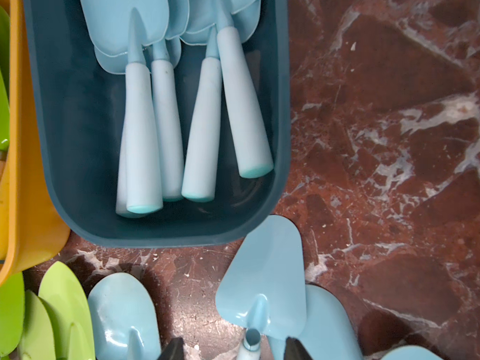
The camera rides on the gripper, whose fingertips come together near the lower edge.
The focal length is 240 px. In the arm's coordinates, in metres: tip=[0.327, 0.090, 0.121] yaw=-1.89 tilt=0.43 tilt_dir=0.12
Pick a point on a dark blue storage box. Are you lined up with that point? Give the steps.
Dark blue storage box: pixel (67, 145)
Spot straight below the gripper: (259, 268)
Gap right in the picture ≈ -0.139 m
Gap up in the picture ≈ 0.090 m
Picture right, in the arm's axes = (cos(yaw), sin(yaw)) = (cos(-1.89), sin(-1.89)) = (-0.314, -0.949)
Picture up, in the arm's axes = (-sin(yaw), cos(yaw)) = (0.949, -0.314)
Move = gap right × picture right + gap up × picture up = -0.139 × (-0.314, -0.949) + 0.090 × (0.949, -0.314) = (0.129, 0.104) m
Target = tip + move = (0.327, 0.090) + (0.129, 0.104) = (0.456, 0.194) m
Length of the move = √(0.129² + 0.104²) = 0.166 m
Lined up (within 0.02 m)? 0.166 ≥ 0.02, so no
